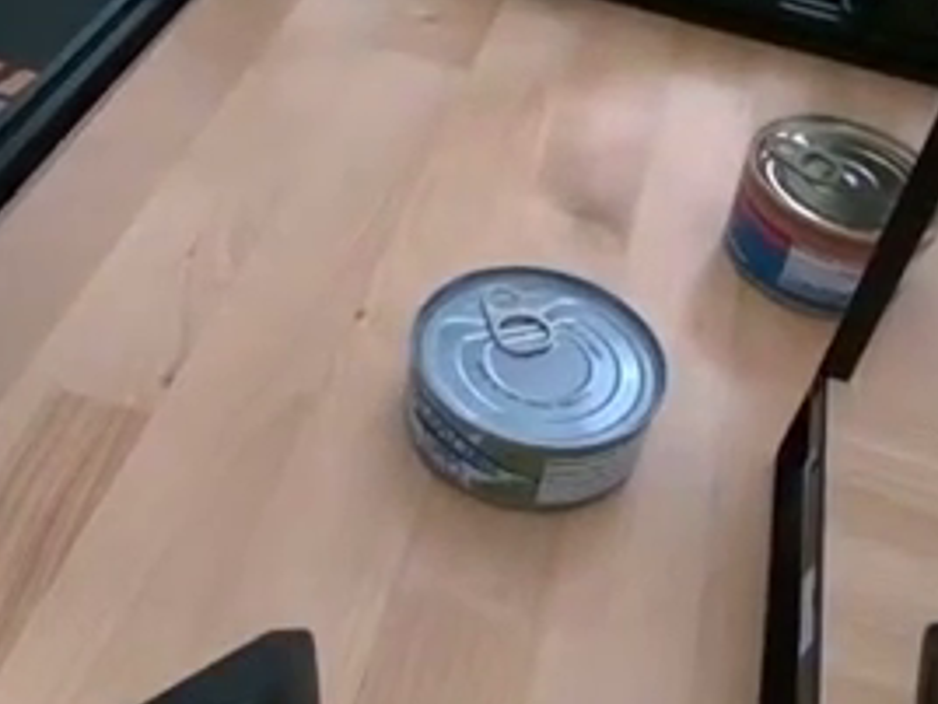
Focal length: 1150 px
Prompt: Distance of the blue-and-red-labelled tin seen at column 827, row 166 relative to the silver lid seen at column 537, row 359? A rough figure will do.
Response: 17 cm

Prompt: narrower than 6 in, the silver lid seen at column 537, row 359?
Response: yes

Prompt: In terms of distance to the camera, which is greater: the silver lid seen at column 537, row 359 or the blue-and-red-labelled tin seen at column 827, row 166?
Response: the blue-and-red-labelled tin

